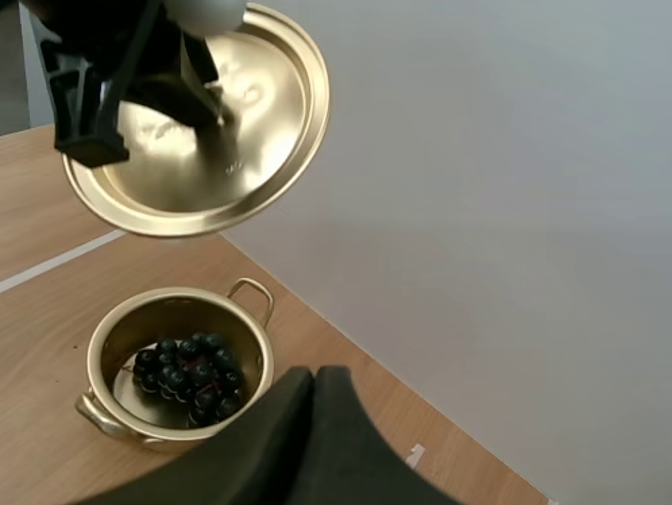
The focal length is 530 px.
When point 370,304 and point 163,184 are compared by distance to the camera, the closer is point 163,184.
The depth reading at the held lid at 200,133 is 0.33 m.
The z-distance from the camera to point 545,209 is 0.45 m.
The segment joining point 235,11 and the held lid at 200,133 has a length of 0.15 m.
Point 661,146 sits 0.37 m from the camera.
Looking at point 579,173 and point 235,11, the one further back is point 579,173.
